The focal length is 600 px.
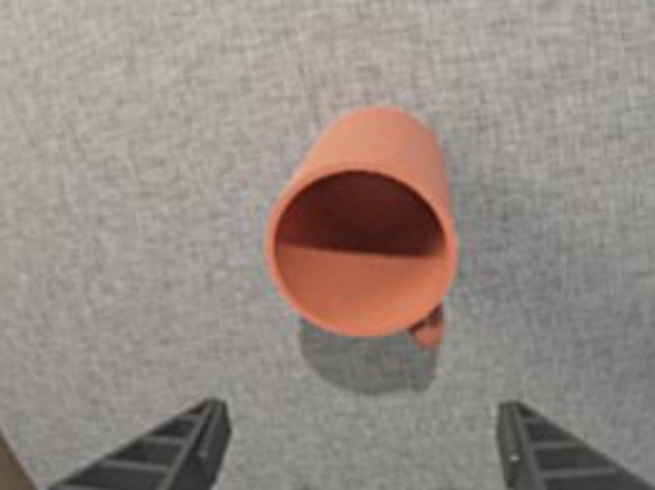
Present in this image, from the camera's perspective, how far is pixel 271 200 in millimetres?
347

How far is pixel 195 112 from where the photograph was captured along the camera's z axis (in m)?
0.33

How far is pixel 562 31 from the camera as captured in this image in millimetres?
284

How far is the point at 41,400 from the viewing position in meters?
0.45

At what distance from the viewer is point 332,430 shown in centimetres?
41.2

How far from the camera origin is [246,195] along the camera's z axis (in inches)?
13.72

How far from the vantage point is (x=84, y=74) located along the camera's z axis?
33.2 cm

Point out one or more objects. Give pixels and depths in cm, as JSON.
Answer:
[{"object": "mug", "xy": [367, 228], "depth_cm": 34.1}]
